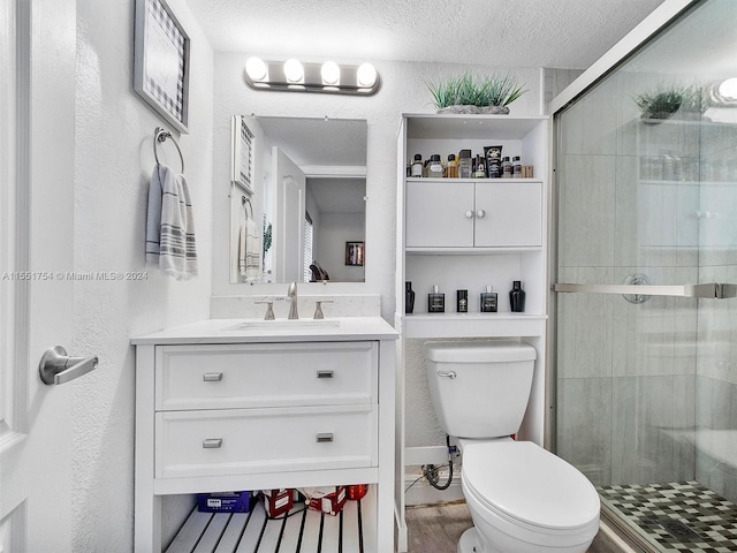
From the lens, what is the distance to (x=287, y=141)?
2.03m

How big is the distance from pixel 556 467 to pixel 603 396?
1.40 ft

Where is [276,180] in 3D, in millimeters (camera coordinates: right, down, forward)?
(-464, -487, 2020)

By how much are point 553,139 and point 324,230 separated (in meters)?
1.20

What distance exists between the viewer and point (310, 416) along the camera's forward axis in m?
1.38

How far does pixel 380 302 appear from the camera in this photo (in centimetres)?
205

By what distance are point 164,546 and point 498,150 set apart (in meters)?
2.16

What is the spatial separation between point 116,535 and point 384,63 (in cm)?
223

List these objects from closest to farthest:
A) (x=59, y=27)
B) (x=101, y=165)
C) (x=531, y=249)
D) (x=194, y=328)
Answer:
(x=59, y=27), (x=101, y=165), (x=194, y=328), (x=531, y=249)

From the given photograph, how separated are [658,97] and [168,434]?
201 cm

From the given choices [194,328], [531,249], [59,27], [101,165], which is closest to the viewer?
[59,27]

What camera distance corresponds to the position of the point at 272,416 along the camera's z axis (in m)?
1.36

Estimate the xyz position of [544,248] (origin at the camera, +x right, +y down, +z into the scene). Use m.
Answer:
(0.81, -0.13, 1.84)

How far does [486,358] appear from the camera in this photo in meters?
1.75

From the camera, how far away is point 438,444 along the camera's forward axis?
2.05 metres

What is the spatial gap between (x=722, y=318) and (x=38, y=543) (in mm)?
1640

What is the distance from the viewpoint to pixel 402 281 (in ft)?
5.82

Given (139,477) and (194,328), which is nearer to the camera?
(139,477)

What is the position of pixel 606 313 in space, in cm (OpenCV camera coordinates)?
(96, 15, 162)

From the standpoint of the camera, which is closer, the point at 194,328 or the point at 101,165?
the point at 101,165

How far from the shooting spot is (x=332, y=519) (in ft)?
5.54

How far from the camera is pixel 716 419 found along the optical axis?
48.6 inches

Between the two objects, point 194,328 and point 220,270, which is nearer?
point 194,328
